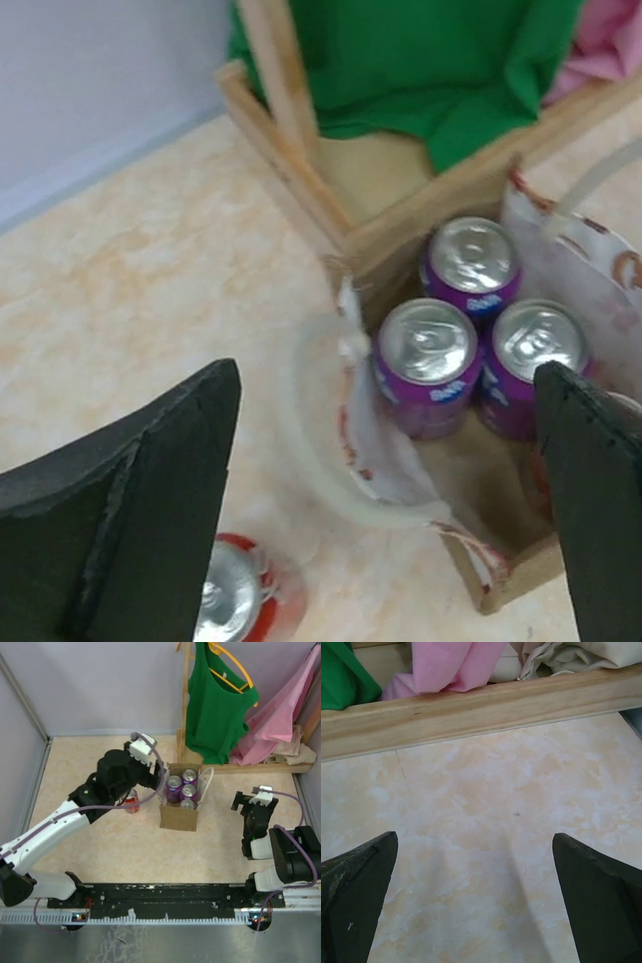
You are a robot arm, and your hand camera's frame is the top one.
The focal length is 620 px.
lateral correction for the red can @ (234,622)	left
lateral correction for the canvas bag @ (589,299)	right
forward gap from the jaw tips along the tool axis to the canvas bag @ (589,299) (millimetres)	164
